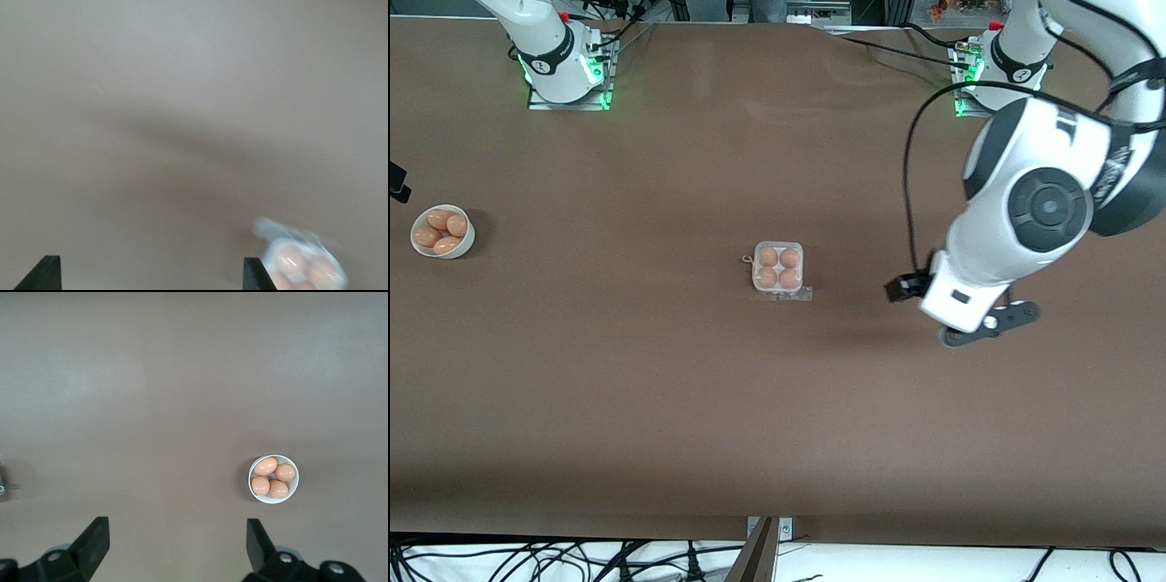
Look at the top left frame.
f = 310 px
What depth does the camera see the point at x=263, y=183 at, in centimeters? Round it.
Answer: approx. 47cm
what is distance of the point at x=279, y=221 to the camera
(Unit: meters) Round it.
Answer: approx. 0.48m
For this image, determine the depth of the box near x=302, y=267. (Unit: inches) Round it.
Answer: approx. 18in
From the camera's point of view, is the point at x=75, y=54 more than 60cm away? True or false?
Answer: false
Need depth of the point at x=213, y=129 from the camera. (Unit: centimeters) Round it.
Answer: approx. 44cm
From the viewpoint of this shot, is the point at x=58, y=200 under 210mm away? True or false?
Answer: false
